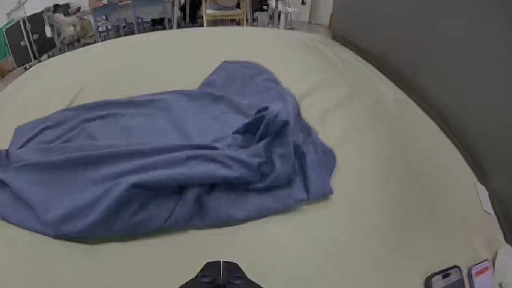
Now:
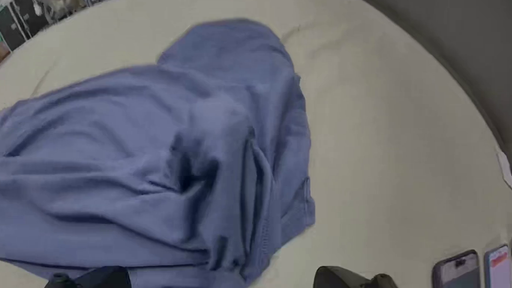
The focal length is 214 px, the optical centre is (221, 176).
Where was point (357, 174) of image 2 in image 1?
[357, 209]
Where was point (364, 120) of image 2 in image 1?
[359, 164]
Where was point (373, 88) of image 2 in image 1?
[365, 136]
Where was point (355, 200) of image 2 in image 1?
[357, 229]
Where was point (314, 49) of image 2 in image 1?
[314, 102]
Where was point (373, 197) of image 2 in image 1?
[371, 226]
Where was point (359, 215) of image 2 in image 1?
[362, 241]
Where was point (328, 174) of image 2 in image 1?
[334, 211]
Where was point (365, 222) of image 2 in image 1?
[366, 246]
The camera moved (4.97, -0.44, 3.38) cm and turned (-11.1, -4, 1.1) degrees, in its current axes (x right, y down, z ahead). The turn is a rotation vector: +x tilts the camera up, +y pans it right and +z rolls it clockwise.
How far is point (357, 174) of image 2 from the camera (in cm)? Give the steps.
Same point in image 1: (357, 209)
Lens distortion: too large to triangulate
Depth ≈ 19.6 cm
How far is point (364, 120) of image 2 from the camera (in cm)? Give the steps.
Same point in image 1: (359, 164)
Lens distortion: too large to triangulate
Depth ≈ 23.0 cm
